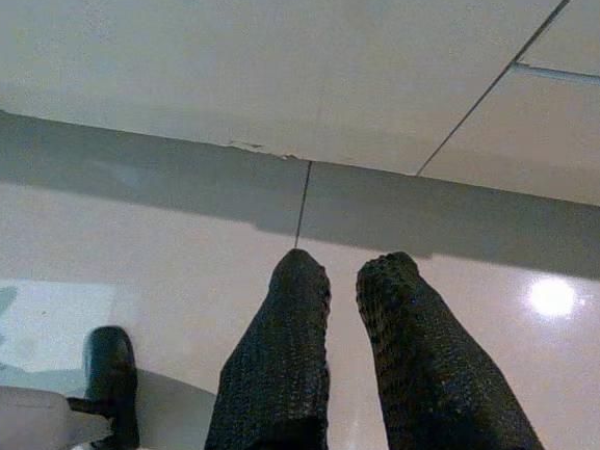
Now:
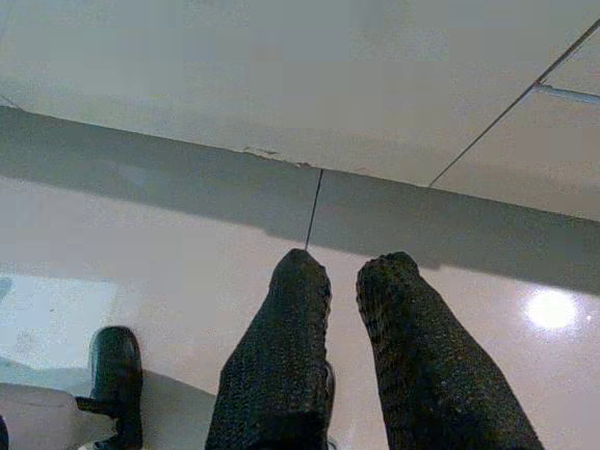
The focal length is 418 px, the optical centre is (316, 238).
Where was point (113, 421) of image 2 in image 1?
[108, 421]
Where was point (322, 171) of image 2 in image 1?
[311, 164]
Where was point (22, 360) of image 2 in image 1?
[16, 363]
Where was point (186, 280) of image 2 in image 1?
[178, 277]
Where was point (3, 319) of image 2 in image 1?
out of view
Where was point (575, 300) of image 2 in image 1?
[568, 285]
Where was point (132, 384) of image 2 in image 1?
[127, 383]
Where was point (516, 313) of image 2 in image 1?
[510, 301]
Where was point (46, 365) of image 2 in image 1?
[41, 367]
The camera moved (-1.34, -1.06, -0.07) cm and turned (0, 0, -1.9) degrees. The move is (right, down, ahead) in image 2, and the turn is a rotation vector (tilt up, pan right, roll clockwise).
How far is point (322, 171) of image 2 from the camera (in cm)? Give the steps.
In image 1: (311, 164)
Lens distortion: small
Corrected for the turn = (311, 164) rotated by (0, 0, 1.9) degrees = (313, 164)
Parallax in x = 313 - 322 = -9 px, too small to triangulate
Depth ≈ 67.9 cm
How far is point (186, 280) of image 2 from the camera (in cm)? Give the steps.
In image 1: (178, 277)
Lens distortion: small
Corrected for the turn = (178, 277) rotated by (0, 0, 1.9) degrees = (177, 272)
Parallax in x = 177 - 186 = -9 px, too small to triangulate
Depth ≈ 65.8 cm
